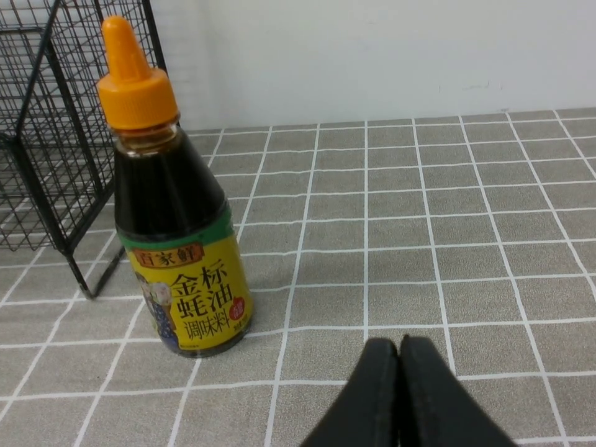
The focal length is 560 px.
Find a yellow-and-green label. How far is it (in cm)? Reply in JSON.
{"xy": [187, 269], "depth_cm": 28.6}
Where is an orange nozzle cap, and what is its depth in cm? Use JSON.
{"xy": [135, 89], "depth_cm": 24.5}
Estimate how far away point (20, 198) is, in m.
0.47
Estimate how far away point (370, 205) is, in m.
0.45
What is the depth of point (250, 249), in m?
0.41
